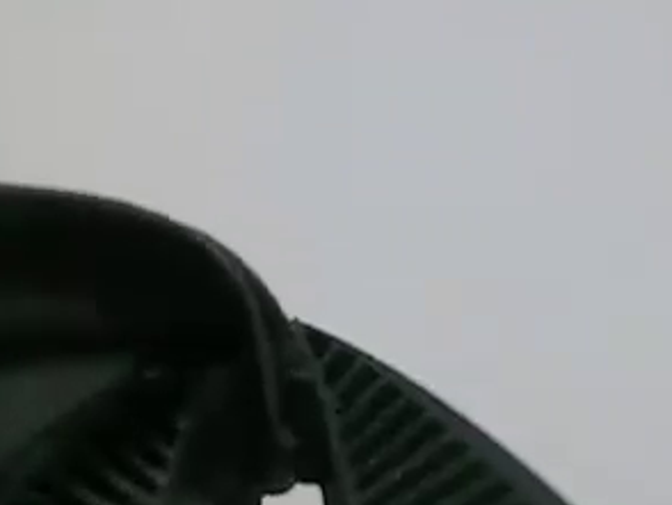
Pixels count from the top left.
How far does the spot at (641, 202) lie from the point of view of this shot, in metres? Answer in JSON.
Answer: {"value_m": 0.404}
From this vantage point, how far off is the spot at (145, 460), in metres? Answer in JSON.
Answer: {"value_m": 0.105}
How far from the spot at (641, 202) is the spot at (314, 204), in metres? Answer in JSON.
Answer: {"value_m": 0.135}
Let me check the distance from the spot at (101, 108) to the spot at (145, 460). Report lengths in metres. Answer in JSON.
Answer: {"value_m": 0.402}
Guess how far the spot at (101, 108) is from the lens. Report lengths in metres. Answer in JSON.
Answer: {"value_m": 0.487}
